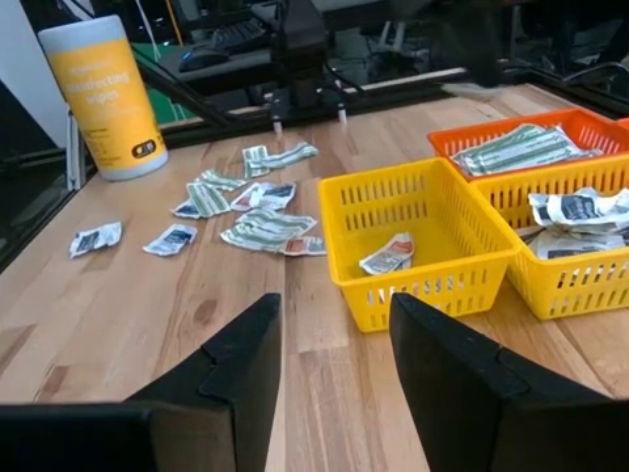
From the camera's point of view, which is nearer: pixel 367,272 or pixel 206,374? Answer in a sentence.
Looking at pixel 367,272 and pixel 206,374, what sits nearer the lens is pixel 206,374.
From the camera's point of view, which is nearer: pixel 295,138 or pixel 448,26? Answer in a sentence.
Looking at pixel 295,138 and pixel 448,26, what sits nearer the lens is pixel 448,26.
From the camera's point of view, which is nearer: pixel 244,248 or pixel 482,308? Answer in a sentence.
Looking at pixel 244,248 and pixel 482,308, what sits nearer the lens is pixel 482,308.
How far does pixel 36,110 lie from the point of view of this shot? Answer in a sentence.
Pixel 36,110 sits 2.433 m from the camera.
